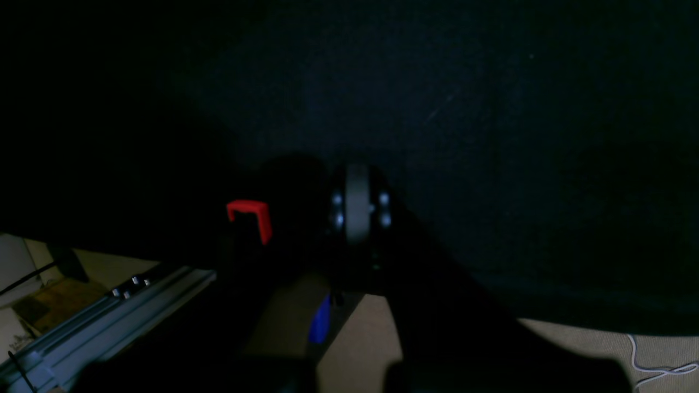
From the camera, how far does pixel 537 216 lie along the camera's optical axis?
124 mm

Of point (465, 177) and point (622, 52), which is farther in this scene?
point (465, 177)

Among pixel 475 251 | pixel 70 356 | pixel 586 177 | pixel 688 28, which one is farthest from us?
pixel 70 356

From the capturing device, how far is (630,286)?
0.120 metres

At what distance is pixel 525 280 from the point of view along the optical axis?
0.450 feet

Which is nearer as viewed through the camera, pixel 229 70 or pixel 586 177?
pixel 586 177

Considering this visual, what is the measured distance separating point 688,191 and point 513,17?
8.6 cm

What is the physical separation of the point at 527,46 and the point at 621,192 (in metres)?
0.064

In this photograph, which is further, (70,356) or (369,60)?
(70,356)

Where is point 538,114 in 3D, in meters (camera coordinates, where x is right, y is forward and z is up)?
(0.069, 0.110, 0.032)

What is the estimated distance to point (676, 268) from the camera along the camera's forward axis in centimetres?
11.1

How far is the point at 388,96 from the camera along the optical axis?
0.131m

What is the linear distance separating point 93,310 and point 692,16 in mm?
617

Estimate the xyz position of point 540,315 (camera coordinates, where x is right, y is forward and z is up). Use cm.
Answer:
(8.9, 14.1, -5.6)

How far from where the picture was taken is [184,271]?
498 millimetres

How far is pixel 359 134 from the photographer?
0.472 feet

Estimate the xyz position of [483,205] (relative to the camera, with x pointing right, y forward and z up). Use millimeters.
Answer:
(57, 131, -3)

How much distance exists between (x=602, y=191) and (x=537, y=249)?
0.034 metres

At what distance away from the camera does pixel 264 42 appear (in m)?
0.148

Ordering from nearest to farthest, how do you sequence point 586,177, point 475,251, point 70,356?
point 586,177 → point 475,251 → point 70,356

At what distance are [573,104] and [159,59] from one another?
0.220 meters

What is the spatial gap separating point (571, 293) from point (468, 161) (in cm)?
7.6

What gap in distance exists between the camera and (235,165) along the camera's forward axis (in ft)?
0.614
